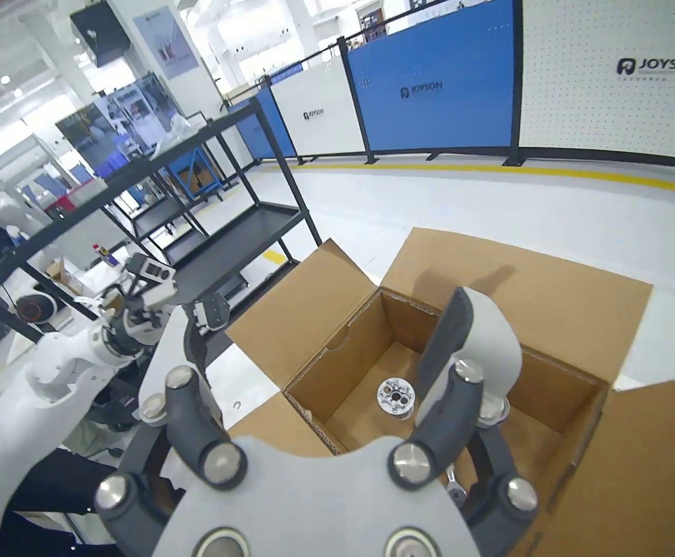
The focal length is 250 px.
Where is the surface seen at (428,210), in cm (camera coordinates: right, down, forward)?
(70.3, -50.3, 185.7)

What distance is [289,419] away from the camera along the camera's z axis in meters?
0.324

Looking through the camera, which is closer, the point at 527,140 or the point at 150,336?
the point at 150,336

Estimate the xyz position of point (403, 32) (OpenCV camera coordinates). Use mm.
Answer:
(532, -1882, 1782)

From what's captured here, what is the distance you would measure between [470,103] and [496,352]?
8.143 ft

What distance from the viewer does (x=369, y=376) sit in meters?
0.494

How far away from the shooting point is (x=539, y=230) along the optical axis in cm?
139.0

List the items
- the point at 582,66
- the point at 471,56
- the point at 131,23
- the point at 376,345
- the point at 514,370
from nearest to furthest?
the point at 514,370, the point at 376,345, the point at 582,66, the point at 471,56, the point at 131,23

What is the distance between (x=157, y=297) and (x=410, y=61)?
2.513m

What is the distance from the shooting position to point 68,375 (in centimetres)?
33.4

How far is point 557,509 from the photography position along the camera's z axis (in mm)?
200

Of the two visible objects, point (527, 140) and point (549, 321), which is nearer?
point (549, 321)

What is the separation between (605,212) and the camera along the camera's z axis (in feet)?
4.286

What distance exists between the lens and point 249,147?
10.871ft

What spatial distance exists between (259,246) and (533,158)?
7.344 ft

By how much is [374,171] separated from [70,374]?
108.91 inches

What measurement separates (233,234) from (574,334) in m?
0.931

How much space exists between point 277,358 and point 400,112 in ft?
8.487

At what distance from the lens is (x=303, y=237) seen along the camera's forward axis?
2027 millimetres

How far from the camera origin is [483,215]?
1.627 m

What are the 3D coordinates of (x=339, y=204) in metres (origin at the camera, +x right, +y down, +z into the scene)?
(0.053, -0.694, 2.369)

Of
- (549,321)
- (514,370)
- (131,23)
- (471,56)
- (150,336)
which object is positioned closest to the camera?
(514,370)

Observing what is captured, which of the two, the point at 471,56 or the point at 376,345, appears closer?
the point at 376,345
